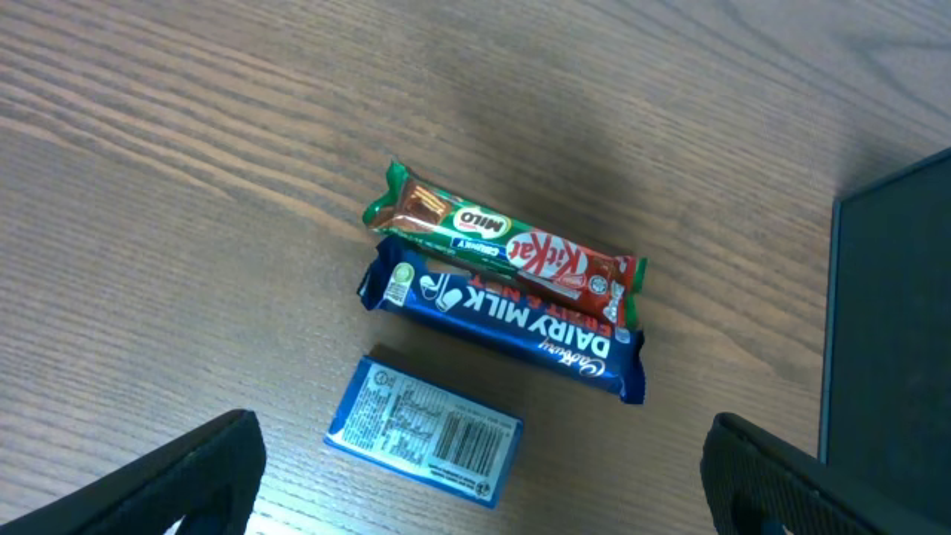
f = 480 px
Suppose the image is rotated 180 degrees. Which of the small blue packet @ x=407, y=425 or the blue-wrapped chocolate bar @ x=467, y=305 would end up nearer the bottom edge?
The blue-wrapped chocolate bar
A scanner reads this picture one horizontal line at a time, beginning with the top line. Which of the KitKat bar @ x=483, y=240 or the small blue packet @ x=407, y=425 does it reach first?
The KitKat bar
